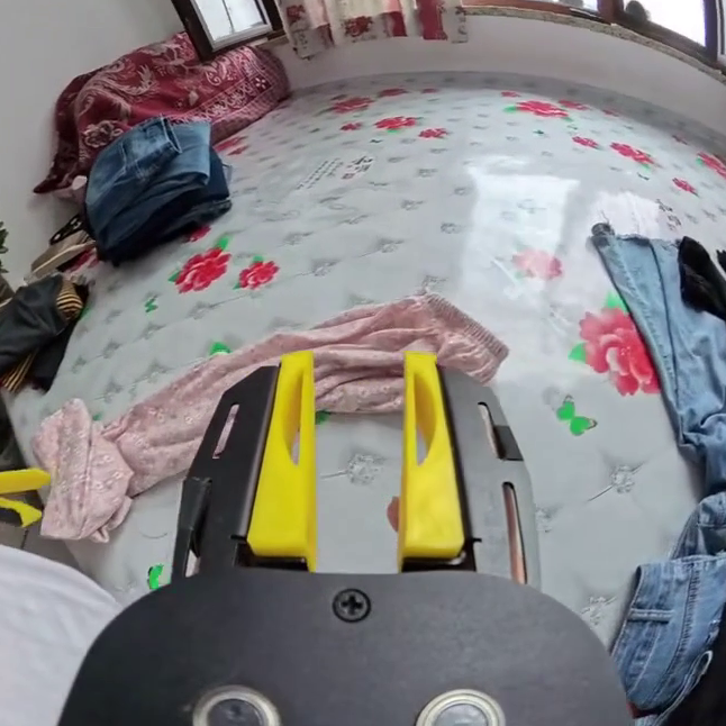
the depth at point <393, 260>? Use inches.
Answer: 18.2
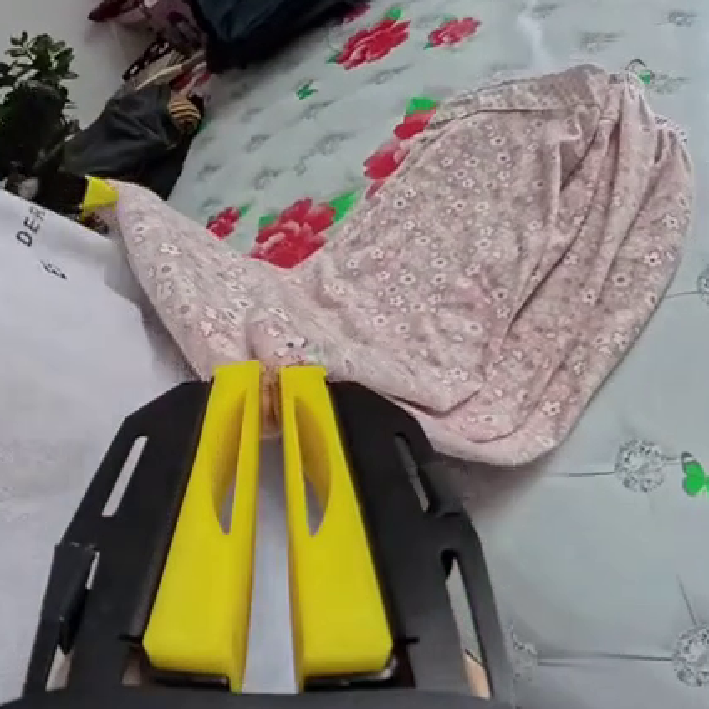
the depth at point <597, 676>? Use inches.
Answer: 8.4
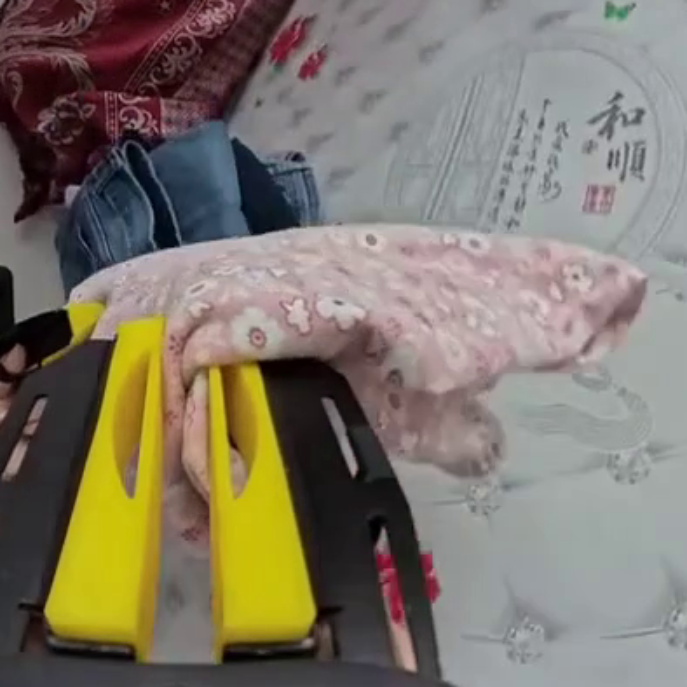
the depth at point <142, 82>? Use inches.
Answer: 35.0
